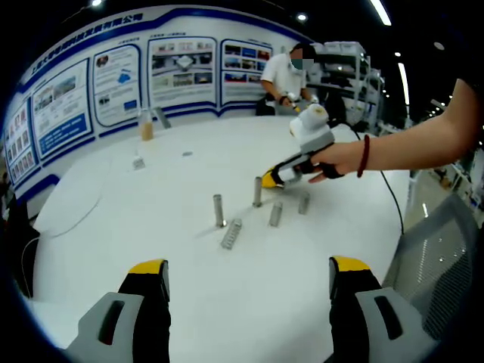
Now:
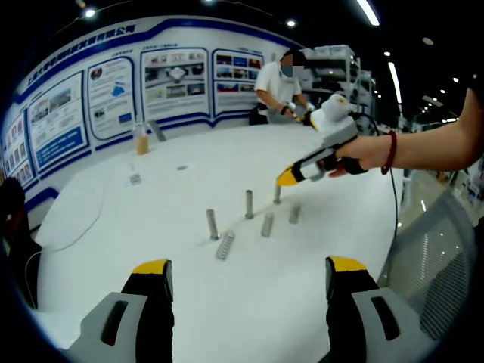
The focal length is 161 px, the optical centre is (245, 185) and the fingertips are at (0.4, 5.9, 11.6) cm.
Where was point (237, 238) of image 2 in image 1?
[244, 227]
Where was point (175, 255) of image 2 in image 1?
[177, 245]
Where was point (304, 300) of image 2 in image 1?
[308, 295]
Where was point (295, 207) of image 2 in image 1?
[304, 198]
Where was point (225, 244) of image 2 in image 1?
[232, 233]
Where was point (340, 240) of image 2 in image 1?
[348, 236]
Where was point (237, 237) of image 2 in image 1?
[244, 225]
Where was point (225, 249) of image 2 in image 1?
[231, 238]
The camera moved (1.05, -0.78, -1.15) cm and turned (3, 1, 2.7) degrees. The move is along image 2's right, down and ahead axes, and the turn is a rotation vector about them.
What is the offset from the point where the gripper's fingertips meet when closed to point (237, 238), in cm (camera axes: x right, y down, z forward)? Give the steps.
In image 1: (244, 227)
Lens distortion: small
With the camera's turn undone = (244, 227) rotated by (-3, -1, -2.7) degrees = (243, 236)
Disparity in x = 243 - 237 = 6 px, too small to triangulate
Depth ≈ 26.2 cm
Right of the camera ≈ -1.5 cm
Down from the camera ≈ 9.0 cm
From the fingertips = (right, down, depth) - fingertips = (-1.5, 9.0, 26.2) - (0.4, 5.9, 11.6) = (-1.9, 3.1, 14.6) cm
Between the fingers? no
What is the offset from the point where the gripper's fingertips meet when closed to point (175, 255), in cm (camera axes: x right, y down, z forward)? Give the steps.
In image 1: (177, 245)
Lens distortion: too large to triangulate
Depth ≈ 22.5 cm
Right of the camera ≈ -11.3 cm
Down from the camera ≈ 11.3 cm
From the fingertips = (right, down, depth) - fingertips = (-11.3, 11.3, 22.5) - (0.4, 5.9, 11.6) = (-11.7, 5.4, 10.9) cm
Between the fingers? no
